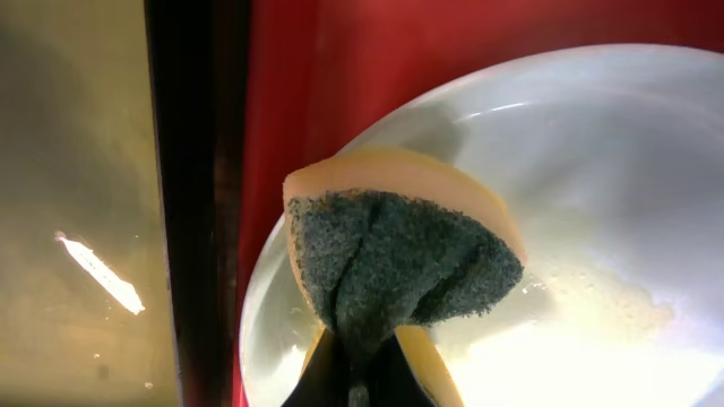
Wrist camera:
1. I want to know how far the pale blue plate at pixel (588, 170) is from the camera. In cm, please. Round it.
11 cm from the camera.
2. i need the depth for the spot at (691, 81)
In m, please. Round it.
It's 0.09 m away.
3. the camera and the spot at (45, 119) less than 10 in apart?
yep
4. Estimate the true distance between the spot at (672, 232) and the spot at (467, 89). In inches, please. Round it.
Roughly 3 in in a straight line.
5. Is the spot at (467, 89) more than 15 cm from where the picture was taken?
nope
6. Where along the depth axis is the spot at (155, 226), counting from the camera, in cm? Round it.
I'd say 12 cm.
